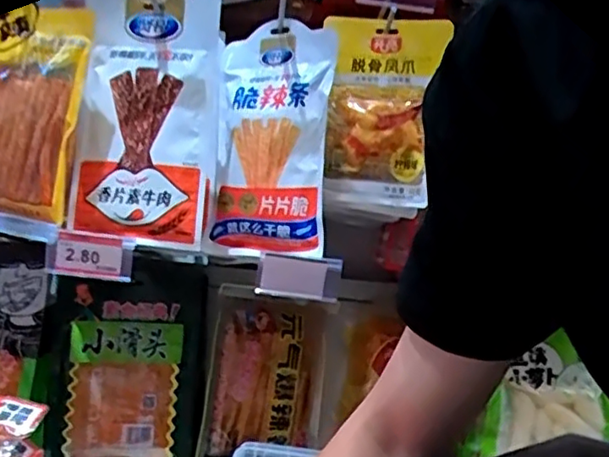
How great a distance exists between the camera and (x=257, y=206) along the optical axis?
0.671m

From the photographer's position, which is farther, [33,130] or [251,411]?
[251,411]

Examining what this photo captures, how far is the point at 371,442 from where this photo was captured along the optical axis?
0.382m

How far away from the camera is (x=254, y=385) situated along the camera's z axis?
0.896 m

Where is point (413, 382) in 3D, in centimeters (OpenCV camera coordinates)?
(6.3, 8.9, 35.9)

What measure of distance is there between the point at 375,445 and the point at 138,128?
40.6cm

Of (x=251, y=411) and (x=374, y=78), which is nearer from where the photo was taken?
(x=374, y=78)

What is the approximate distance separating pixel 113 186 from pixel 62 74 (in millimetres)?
134

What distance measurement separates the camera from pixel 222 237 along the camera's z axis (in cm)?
70.4

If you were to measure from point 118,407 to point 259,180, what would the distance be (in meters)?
0.359

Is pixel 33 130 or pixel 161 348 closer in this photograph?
pixel 33 130

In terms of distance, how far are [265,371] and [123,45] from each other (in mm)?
483

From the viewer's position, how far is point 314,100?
667mm

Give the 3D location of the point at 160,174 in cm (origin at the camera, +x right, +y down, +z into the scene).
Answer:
(-14.7, -5.5, 63.5)

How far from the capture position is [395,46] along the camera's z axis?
67.5 cm

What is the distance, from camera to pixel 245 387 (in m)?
0.893

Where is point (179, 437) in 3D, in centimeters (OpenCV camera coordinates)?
(-16.6, 27.7, 82.6)

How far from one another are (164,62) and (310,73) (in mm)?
157

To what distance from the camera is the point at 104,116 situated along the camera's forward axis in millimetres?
650

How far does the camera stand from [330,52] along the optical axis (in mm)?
677

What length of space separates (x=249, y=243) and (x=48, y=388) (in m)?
0.318
